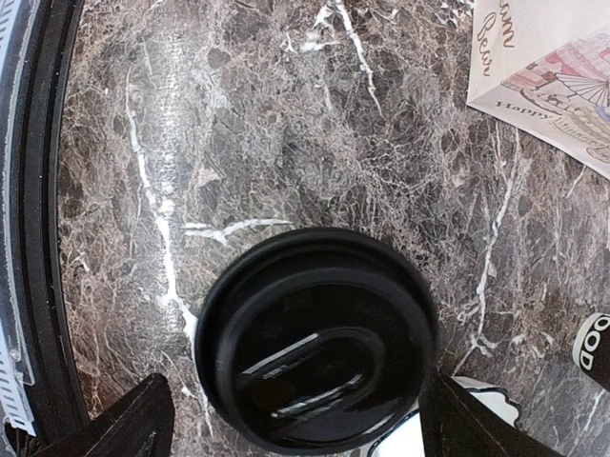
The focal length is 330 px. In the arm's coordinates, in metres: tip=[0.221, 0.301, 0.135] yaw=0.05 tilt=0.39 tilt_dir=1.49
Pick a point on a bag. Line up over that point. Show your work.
Bag: pixel (540, 51)
Spot straight below the gripper: (294, 365)
Offset right in the picture ≈ 0.130 m
Offset up in the picture ≈ 0.143 m
Picture right, in the arm's axes = (cos(yaw), sin(yaw)) = (cos(0.05), sin(0.05)) = (0.999, 0.050)
Picture up, in the arm's axes = (-sin(yaw), cos(yaw)) = (-0.050, 0.999)
Move = offset right × picture right + offset up × picture up = 0.130 × (0.999, 0.050) + 0.143 × (-0.050, 0.999) = (0.123, 0.149) m
Target = tip + move = (0.221, 0.301) + (0.123, 0.149) = (0.344, 0.450) m
Length of the move = √(0.123² + 0.149²) = 0.193 m
Lined up before the move (within 0.02 m)? 0.193 ≥ 0.02, so no
